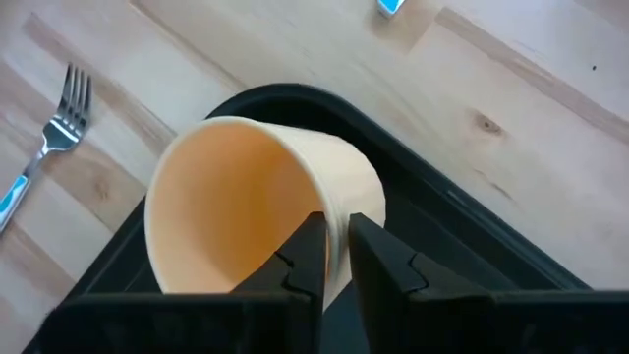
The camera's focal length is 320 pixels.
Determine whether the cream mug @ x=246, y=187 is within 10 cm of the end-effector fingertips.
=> yes
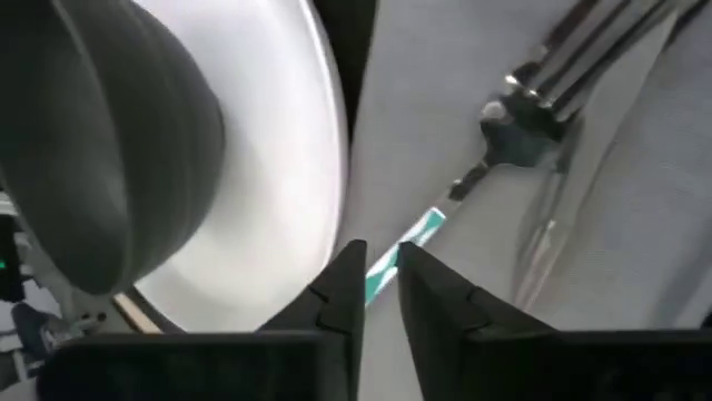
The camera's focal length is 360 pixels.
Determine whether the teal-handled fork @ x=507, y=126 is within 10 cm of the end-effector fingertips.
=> yes
